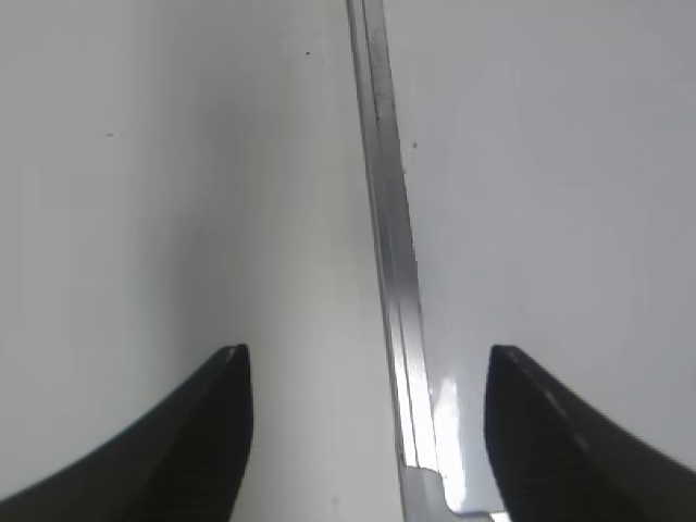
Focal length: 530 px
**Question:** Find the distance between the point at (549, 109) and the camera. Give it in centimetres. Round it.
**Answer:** 29 cm

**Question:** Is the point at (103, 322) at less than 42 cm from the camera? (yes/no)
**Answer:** yes

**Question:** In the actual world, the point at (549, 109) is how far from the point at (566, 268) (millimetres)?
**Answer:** 85 mm

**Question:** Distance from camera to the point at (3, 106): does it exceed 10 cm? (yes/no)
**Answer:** yes

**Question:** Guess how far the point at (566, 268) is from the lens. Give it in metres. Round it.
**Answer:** 0.28 m

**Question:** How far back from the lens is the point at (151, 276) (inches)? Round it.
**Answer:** 11 in

